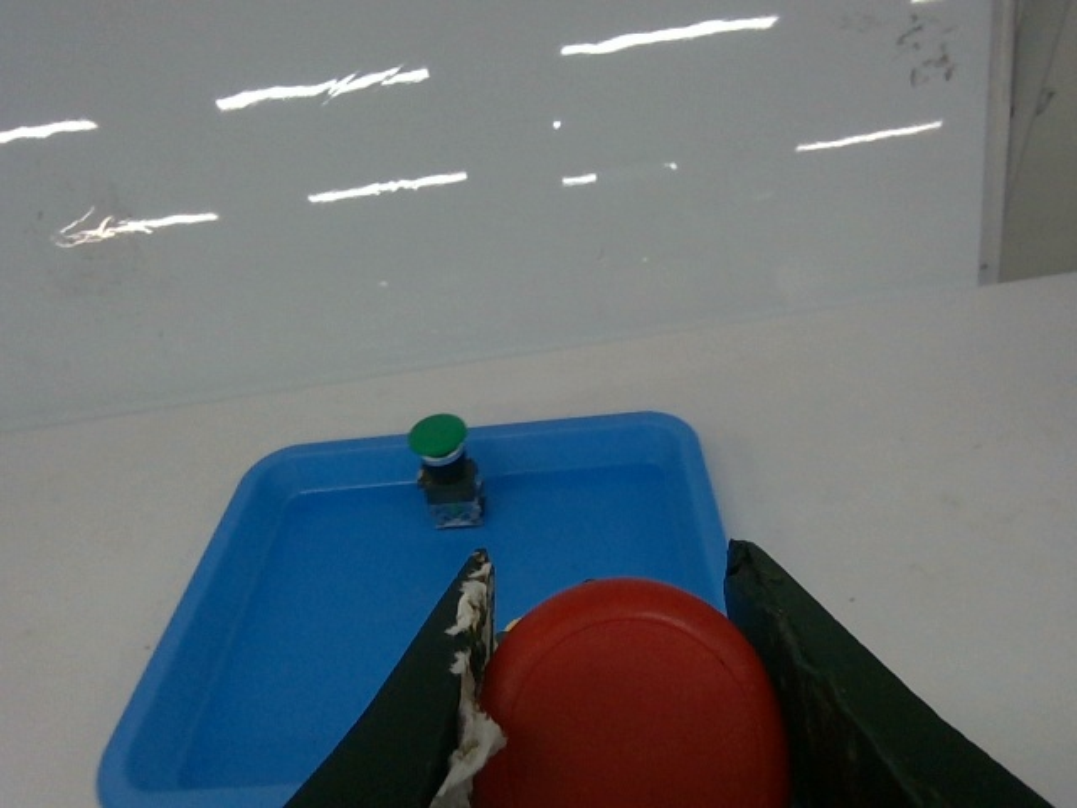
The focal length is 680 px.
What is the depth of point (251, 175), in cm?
57.7
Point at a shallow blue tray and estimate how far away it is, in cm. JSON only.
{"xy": [327, 564], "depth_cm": 44.7}
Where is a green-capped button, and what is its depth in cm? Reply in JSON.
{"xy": [440, 433], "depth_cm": 42.1}
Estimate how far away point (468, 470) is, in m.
0.44
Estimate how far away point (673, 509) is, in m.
0.45
